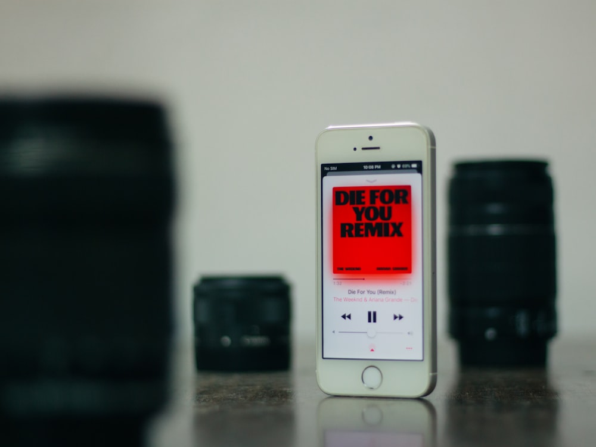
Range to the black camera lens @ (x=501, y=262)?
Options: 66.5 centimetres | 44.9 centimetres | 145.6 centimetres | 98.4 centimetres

66.5 centimetres

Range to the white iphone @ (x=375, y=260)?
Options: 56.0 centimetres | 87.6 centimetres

56.0 centimetres

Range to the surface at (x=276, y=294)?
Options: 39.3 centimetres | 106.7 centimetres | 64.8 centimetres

64.8 centimetres

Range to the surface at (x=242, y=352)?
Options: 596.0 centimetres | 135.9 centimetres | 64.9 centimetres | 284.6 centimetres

64.9 centimetres

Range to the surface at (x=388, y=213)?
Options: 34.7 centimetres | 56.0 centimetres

56.0 centimetres

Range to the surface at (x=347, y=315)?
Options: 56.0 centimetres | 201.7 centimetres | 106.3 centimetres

56.0 centimetres

